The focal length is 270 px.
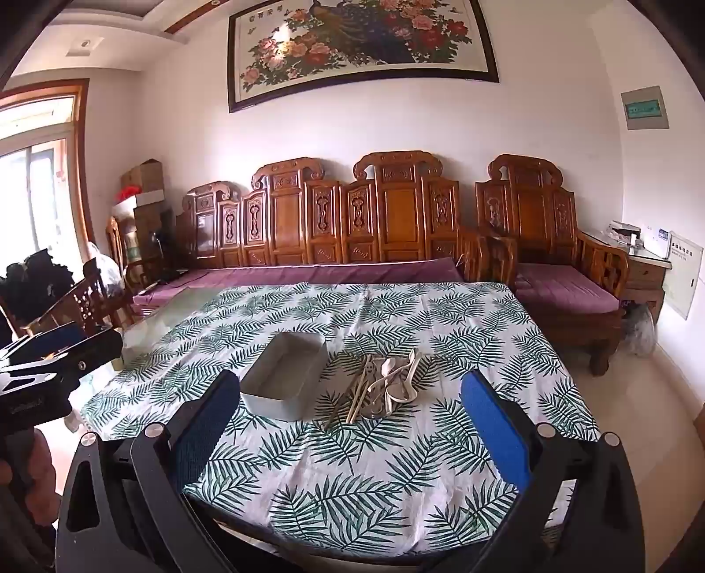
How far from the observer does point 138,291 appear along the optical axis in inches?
58.93

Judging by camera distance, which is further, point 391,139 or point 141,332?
point 391,139

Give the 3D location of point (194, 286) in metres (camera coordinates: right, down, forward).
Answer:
(-0.989, -0.072, 1.522)

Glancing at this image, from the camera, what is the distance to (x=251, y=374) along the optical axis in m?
0.49

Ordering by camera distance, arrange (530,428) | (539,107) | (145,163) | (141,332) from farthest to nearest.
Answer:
(145,163) > (539,107) > (141,332) > (530,428)

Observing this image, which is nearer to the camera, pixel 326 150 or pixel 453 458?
pixel 453 458

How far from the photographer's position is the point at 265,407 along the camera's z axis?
0.42 m

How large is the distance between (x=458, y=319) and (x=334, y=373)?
14.36 inches

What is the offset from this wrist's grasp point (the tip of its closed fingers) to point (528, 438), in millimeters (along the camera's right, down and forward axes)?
(54, 7, -66)

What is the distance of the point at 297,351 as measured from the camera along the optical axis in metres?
0.61

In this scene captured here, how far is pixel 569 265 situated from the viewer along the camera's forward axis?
49.97 inches

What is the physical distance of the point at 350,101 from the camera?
1361 millimetres

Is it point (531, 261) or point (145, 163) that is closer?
point (531, 261)

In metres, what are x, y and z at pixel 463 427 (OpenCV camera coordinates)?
(0.183, 0.211, 0.377)

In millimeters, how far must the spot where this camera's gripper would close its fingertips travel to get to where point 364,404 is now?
364

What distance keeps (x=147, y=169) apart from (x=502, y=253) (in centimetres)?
260.0

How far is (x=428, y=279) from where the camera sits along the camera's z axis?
4.101 ft

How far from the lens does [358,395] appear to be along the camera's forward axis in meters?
0.48

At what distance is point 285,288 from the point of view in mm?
1010

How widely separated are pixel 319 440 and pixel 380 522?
0.17 meters

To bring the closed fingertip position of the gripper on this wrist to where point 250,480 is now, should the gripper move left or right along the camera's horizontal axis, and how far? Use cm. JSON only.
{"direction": "left", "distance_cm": 15.0}

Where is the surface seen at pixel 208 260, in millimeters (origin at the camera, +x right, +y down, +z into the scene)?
(-1080, -284, 1851)

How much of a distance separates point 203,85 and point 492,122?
7.043ft

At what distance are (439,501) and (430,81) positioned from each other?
73.51 inches

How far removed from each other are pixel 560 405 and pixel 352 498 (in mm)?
398

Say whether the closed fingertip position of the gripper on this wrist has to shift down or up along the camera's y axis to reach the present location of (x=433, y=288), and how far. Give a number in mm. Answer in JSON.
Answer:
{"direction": "up", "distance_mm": 66}

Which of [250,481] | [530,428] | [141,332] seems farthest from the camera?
[141,332]
